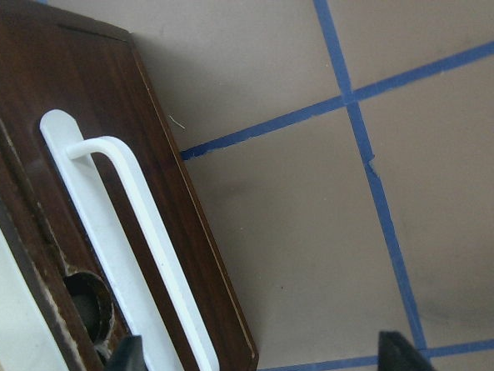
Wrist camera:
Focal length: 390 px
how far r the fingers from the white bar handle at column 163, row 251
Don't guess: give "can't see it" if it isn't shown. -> approximately 2.9 in
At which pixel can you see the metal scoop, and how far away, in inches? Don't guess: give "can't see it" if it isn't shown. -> can't see it
